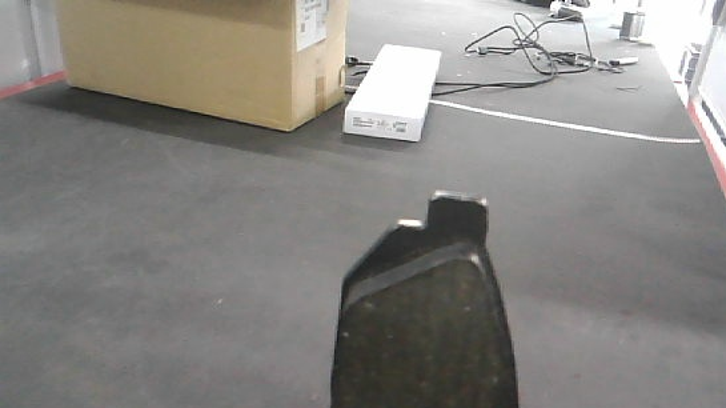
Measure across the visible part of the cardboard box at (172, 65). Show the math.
True size ≈ 49.4 cm
Endpoints: (65, 65), (343, 65)
Apparent size = 343 − 65 = 278 px
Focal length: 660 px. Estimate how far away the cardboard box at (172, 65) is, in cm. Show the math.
Depth = focal length × true size ÷ apparent size = 660 × 49.4 ÷ 278 = 117.3 cm
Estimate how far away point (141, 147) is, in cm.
102.1
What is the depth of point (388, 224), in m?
0.871
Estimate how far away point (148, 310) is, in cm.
65.6
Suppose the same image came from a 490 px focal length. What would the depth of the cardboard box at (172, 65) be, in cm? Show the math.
Depth = focal length × true size ÷ apparent size = 490 × 49.4 ÷ 278 = 87.1 cm
